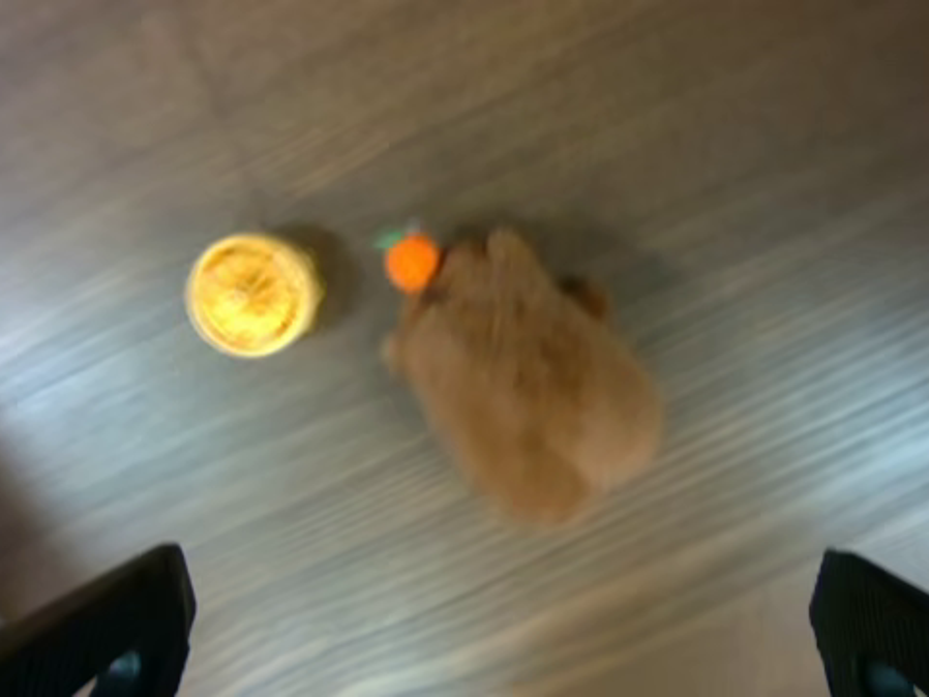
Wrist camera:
Query: Suppose the yellow disc gets nudged to the left in the picture; would it end up more centred?
A) yes B) no
Result: B
Query: Shifting my gaze from the yellow disc to the brown plush toy in this shot, do my eyes move left or right?
A) right B) left
Result: A
